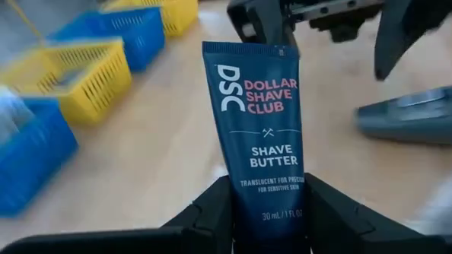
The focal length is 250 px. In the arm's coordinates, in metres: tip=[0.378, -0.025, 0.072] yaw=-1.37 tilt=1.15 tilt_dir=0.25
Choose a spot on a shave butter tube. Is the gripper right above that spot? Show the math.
Shave butter tube: at (259, 128)
Going straight down, the gripper lands at: (268, 182)
Gap right in the image ≈ -0.001 m
Gap up in the image ≈ -0.002 m
Image right, in the arm's axes = (cos(yaw), sin(yaw)) = (cos(-1.37), sin(-1.37)) = (0.199, -0.980)
Image up, in the arm's axes = (-sin(yaw), cos(yaw)) = (0.980, 0.199)
Move = gap right × image right + gap up × image up = -0.001 × (0.199, -0.980) + (-0.002) × (0.980, 0.199) = (-0.002, 0.001) m
Goal = tip + move = (0.378, -0.025) + (-0.002, 0.001) = (0.376, -0.024) m
Length of the move = √((-0.002)² + 0.001²) = 0.002 m
Lined up (within 0.02 m)? 0.002 < 0.02, so yes
